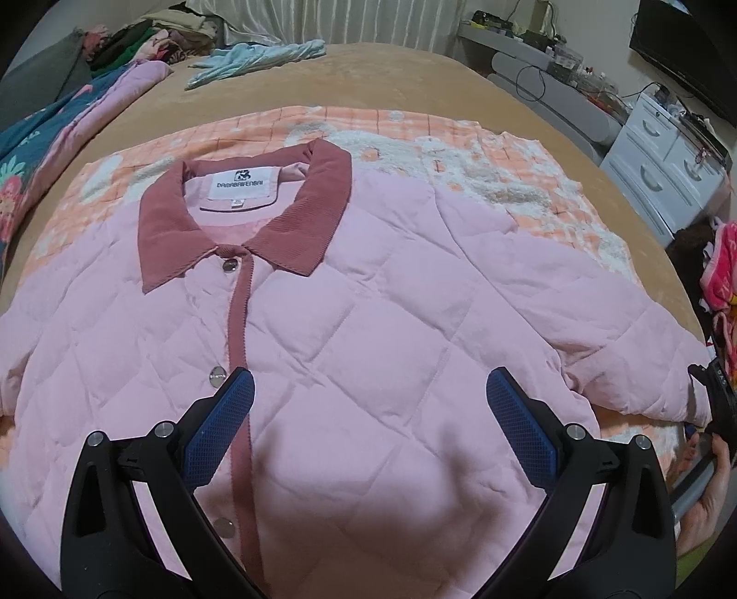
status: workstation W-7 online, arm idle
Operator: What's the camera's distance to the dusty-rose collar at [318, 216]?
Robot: 9.3 in.
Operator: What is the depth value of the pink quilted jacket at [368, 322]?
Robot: 7.6 in.
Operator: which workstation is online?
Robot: Workstation W-7 is online.
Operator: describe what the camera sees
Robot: A pink quilted jacket with a darker collar is spread out on a bed over an orange-and-white cloth, with a white drawer unit and a dark screen to the right and two black gripper fingers in front.
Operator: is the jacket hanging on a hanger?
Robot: No, it's laid out flat on the bed.
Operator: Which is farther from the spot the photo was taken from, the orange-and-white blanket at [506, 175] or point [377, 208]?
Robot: The orange-and-white blanket at [506, 175].
